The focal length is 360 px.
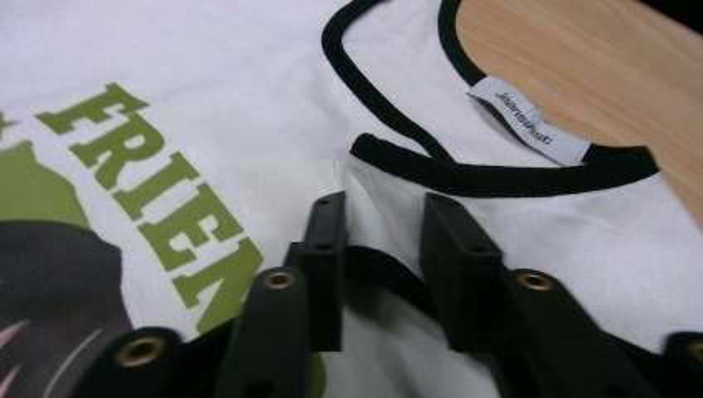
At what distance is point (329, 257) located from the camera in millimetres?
69

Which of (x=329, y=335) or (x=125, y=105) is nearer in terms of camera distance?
(x=329, y=335)

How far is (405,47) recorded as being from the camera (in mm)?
170

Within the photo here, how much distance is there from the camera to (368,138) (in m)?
0.114

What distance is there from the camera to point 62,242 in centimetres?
10.2

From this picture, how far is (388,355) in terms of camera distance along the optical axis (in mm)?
79

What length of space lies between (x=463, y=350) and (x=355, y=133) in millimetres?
85

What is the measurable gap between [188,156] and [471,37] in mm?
150

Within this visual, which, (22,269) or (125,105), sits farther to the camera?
(125,105)

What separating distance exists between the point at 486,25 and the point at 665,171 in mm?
109

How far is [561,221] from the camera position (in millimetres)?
104

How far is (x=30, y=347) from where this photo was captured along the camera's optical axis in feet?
0.290

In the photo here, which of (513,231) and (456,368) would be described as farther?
(513,231)

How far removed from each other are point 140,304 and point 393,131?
3.94 inches

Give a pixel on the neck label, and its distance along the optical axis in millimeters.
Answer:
(531, 120), 152 millimeters

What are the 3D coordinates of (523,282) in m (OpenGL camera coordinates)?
(0.031, -0.015, -0.065)

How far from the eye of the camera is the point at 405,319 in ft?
0.271

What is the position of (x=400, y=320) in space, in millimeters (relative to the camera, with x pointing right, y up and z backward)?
(11, -28, -82)
